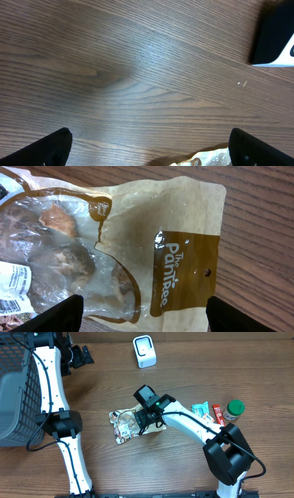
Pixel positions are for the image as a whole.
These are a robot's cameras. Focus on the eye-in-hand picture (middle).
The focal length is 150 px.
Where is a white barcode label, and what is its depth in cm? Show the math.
Location: (11, 288)
Edge pixels: (17, 264), (17, 313)
Apparent size = 313 - 264 = 49 px
True size ≈ 4.4 cm
Depth = focal length × true size / apparent size = 150 × 4.4 / 49 = 13.5 cm
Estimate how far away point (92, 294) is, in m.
0.135
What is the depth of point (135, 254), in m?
0.131
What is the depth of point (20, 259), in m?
0.129
